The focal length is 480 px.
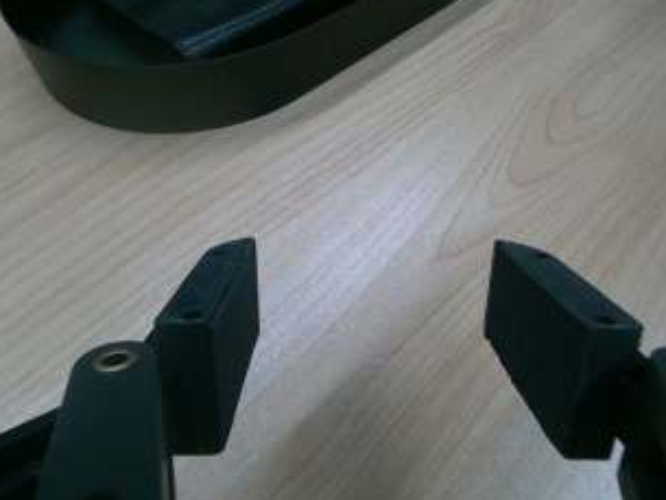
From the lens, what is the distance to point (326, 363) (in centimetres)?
13.6

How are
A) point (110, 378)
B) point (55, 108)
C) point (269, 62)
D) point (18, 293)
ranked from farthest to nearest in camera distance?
point (55, 108), point (269, 62), point (18, 293), point (110, 378)

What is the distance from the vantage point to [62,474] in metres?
0.048

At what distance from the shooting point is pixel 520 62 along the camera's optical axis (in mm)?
222

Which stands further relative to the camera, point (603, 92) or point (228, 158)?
point (603, 92)

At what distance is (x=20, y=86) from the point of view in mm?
211

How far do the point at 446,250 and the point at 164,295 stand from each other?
0.304ft

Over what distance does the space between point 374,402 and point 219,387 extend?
0.066 m

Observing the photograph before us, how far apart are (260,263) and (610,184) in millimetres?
132

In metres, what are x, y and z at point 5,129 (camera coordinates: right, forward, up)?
(-0.136, 0.193, 0.050)

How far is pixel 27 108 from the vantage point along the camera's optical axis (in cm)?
20.1

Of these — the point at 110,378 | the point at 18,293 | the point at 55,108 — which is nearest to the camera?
the point at 110,378

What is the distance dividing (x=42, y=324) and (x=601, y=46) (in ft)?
0.866

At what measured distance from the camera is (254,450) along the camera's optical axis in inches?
4.81

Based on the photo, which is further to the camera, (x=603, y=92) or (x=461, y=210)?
(x=603, y=92)

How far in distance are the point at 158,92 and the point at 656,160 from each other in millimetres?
193

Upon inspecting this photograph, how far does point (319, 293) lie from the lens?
0.149 meters

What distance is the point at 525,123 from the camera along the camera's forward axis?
0.646 ft

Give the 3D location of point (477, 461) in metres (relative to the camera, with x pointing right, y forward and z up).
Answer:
(0.037, 0.121, -0.054)

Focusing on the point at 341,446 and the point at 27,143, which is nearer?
the point at 341,446

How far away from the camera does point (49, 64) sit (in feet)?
0.590

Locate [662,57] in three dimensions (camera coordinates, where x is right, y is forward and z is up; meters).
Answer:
(0.156, 0.224, 0.091)

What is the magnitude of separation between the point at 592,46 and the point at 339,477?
0.227 meters
